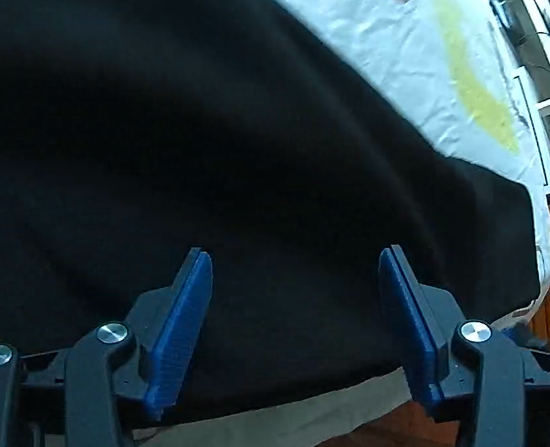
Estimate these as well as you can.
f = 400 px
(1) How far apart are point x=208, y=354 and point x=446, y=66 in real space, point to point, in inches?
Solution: 15.6
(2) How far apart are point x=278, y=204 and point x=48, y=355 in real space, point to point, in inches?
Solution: 4.7
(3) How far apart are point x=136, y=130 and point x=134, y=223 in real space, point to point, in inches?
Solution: 1.3
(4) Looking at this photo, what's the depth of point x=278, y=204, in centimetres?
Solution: 17.7
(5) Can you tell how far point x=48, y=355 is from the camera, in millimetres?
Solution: 79
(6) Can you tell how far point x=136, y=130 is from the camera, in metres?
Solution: 0.134
